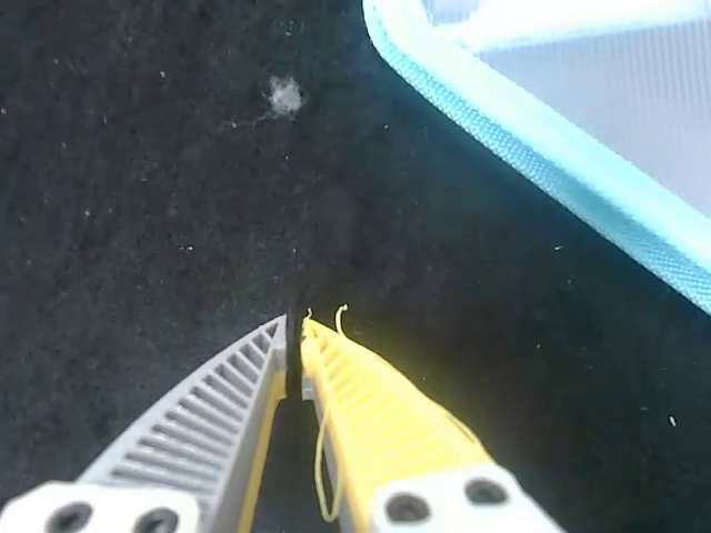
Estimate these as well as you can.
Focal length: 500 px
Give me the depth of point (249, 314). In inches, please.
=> The camera is 5.2 inches from point (249, 314).
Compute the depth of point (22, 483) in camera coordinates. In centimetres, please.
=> Around 12.7 centimetres.
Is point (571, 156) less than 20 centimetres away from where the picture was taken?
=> Yes
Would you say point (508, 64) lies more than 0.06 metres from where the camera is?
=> Yes
